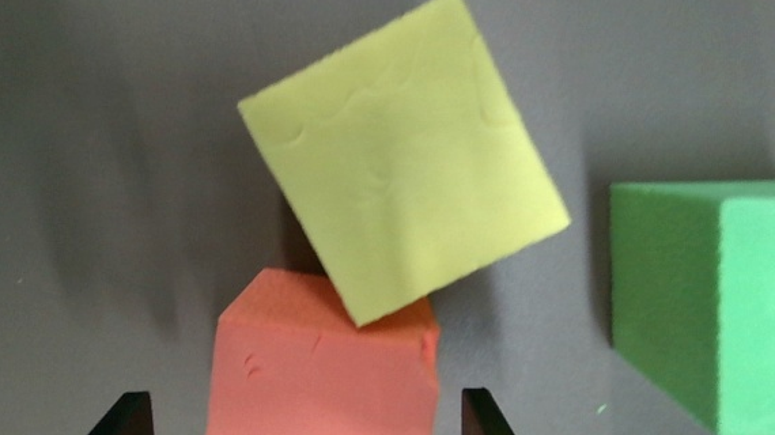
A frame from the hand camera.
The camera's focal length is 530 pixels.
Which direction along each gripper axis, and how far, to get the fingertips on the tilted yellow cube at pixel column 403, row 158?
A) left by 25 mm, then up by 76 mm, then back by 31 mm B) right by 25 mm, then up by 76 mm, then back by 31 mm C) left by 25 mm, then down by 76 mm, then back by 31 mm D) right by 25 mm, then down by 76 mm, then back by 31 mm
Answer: B) right by 25 mm, then up by 76 mm, then back by 31 mm
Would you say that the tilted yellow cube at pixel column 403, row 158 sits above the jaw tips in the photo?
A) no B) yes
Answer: B) yes
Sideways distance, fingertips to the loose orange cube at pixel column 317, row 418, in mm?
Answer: Right by 4 mm.
